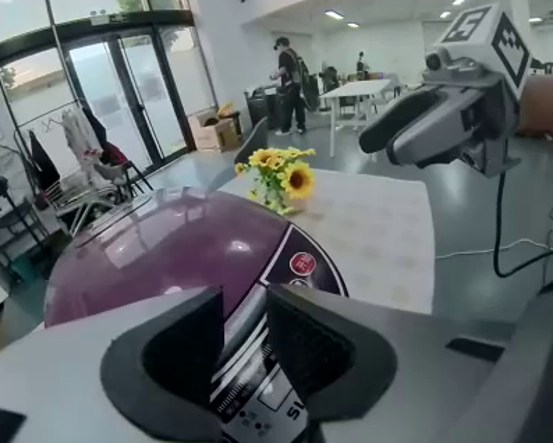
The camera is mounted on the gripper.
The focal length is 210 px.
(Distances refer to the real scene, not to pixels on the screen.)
The spot at pixel (404, 71) and the spot at pixel (167, 92) are 5.28 m apart.
Depth comparison of the spot at pixel (114, 41) and the spot at pixel (350, 114): the farther is the spot at pixel (350, 114).
The range from the camera to the spot at pixel (167, 92) is 3.02 m.
Measured from the camera, the spot at pixel (148, 123) is 2.87 m away.
